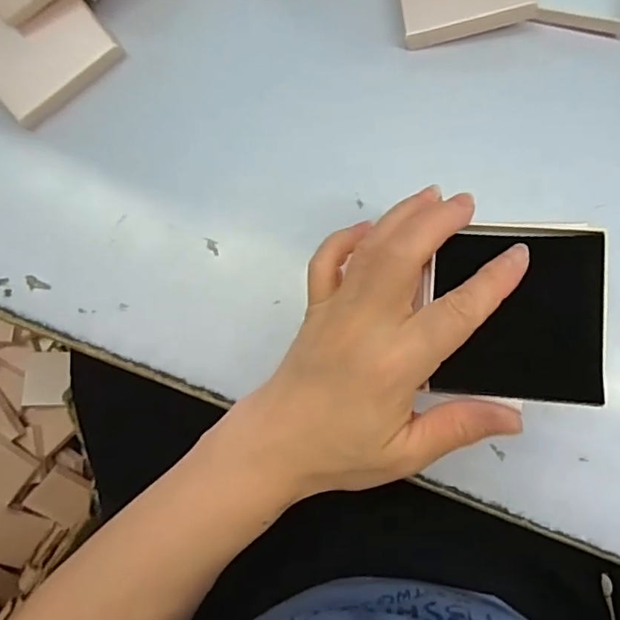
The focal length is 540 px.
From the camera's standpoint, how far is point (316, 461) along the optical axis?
0.23 metres

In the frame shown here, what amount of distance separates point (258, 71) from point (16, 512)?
75.4 centimetres

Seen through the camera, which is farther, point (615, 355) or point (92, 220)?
point (92, 220)

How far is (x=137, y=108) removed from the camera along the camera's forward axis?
0.34 metres

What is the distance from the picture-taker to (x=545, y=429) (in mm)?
296

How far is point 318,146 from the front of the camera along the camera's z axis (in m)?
0.33

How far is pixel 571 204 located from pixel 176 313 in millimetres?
242

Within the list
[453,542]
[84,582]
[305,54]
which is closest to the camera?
[84,582]

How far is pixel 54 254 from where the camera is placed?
1.116 ft

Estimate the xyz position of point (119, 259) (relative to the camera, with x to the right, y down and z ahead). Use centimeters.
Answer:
(-11.2, -3.1, 33.5)

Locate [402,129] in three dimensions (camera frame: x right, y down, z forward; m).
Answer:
(0.058, -0.111, 0.323)

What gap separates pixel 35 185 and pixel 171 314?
0.12 metres

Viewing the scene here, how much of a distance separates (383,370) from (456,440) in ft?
0.13

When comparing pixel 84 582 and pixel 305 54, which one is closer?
pixel 84 582

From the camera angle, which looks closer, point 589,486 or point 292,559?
point 589,486

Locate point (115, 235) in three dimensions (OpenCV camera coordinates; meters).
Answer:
(-0.115, -0.046, 0.335)

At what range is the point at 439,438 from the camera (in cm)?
21.6

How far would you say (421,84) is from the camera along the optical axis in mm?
324

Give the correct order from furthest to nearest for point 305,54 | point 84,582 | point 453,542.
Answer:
point 453,542 > point 305,54 > point 84,582

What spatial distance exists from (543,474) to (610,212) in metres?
0.15

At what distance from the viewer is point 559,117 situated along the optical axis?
305 mm

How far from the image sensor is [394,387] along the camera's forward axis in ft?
0.71

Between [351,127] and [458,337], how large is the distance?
0.17 m
